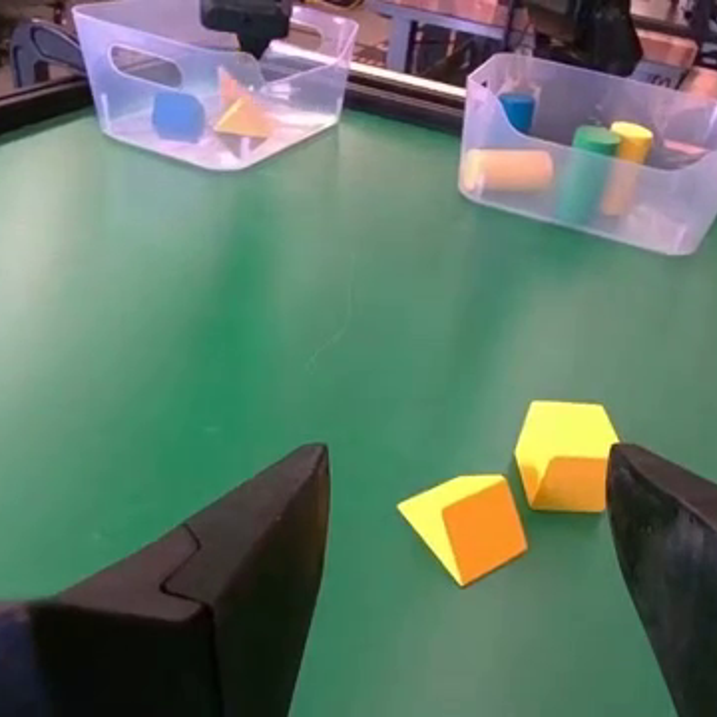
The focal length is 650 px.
**Question:** How far away is the yellow cylinder seen at (498, 170) from the hand's fingertips, in cm? Leave out the unit.
**Answer:** 38.7

**Question:** In gripper-forward terms, how far away is the yellow wedge-shaped block seen at (463, 516) from the tips, in cm? Leave out the unit.
**Answer:** 9.0

**Question:** Can you confirm the jaws are lined up with the yellow wedge-shaped block seen at (463, 516) to within 2.9 cm?
**Answer:** No

